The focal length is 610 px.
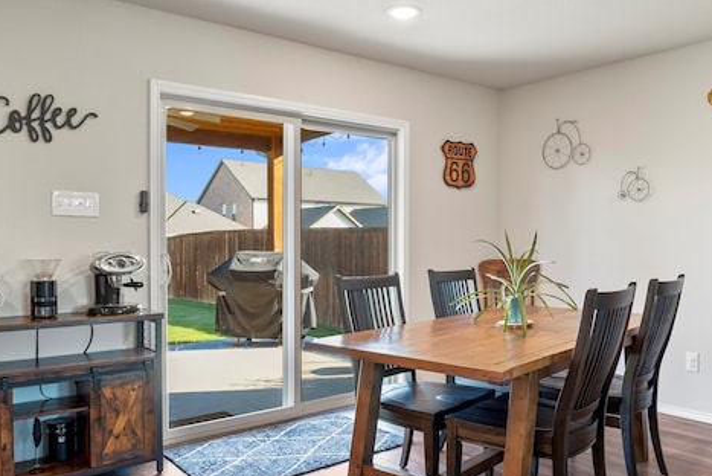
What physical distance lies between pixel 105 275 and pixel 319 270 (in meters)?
1.42

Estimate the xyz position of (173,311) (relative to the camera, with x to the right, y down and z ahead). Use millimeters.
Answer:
(-1045, 427, 3616)

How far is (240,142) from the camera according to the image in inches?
152

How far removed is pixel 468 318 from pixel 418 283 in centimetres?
146

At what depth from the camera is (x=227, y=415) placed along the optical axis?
148 inches

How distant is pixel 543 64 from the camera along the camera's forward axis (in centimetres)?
433

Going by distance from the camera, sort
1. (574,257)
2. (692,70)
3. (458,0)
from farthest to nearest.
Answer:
1. (574,257)
2. (692,70)
3. (458,0)

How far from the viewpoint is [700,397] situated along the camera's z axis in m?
3.73

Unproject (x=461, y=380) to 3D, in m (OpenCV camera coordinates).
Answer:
(0.59, 0.79, 3.35)

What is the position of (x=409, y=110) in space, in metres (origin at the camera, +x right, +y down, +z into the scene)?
(0.40, -0.94, 4.54)

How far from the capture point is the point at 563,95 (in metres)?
4.61

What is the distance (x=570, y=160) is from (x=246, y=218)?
244 cm

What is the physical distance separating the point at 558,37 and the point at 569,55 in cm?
42

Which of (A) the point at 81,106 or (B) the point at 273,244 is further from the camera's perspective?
(B) the point at 273,244

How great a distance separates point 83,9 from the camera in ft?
10.7

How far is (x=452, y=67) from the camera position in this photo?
4.47 meters

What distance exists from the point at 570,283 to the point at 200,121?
9.42ft

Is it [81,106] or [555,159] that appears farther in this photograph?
[555,159]

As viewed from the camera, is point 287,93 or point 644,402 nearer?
point 644,402

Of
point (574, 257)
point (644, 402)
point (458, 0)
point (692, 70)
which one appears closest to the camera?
point (644, 402)

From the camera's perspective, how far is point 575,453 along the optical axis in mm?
2201

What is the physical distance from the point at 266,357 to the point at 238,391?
26 centimetres

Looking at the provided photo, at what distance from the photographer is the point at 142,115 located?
3.41m
